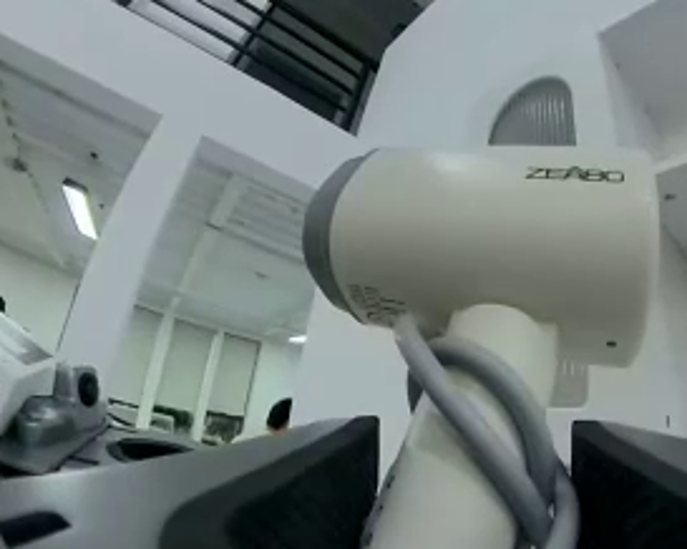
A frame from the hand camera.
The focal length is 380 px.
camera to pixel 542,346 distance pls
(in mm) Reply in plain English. The camera is separated from pixel 542,346 by 89 mm.
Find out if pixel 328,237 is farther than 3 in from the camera yes
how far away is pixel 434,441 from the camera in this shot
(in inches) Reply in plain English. Looking through the camera, pixel 434,441 is about 3.4 in away.
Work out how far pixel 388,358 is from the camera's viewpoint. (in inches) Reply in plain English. The camera is separated from pixel 388,358 by 48.8 in.
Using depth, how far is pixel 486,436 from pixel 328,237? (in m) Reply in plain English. Between pixel 486,436 and pixel 328,237, the distance is 0.072 m.
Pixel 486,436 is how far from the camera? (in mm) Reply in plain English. In camera coordinates, pixel 486,436 has a depth of 77 mm.
